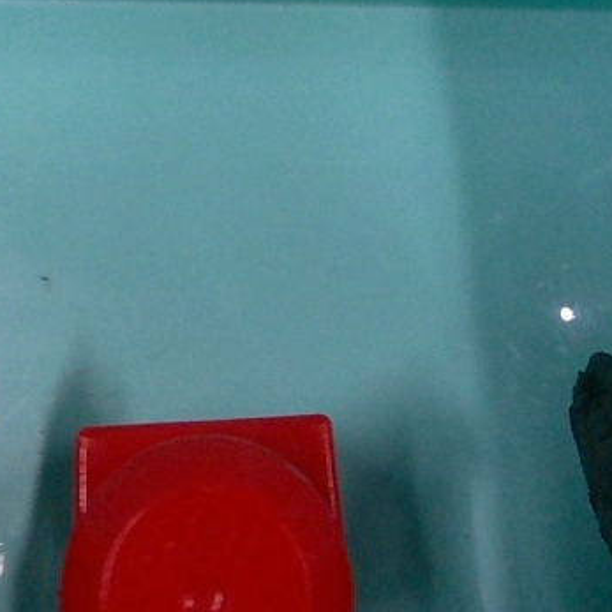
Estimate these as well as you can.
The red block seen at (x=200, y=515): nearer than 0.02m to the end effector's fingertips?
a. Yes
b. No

b.

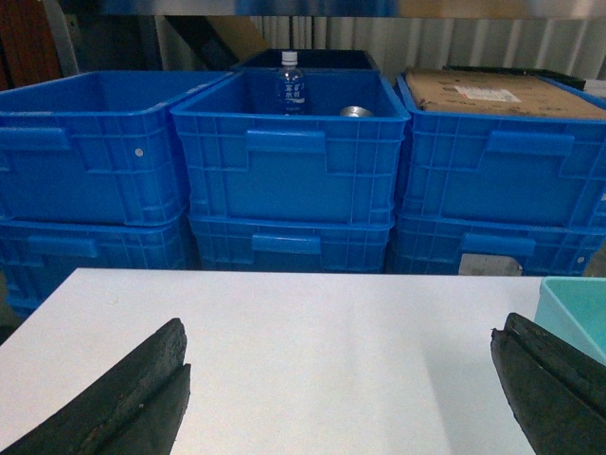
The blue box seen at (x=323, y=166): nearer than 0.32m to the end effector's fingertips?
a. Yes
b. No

b.

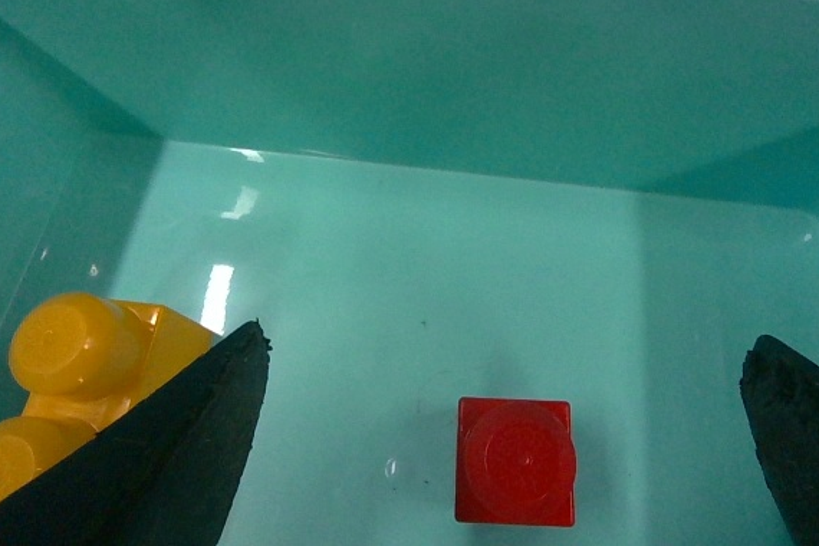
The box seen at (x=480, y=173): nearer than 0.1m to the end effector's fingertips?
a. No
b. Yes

a.

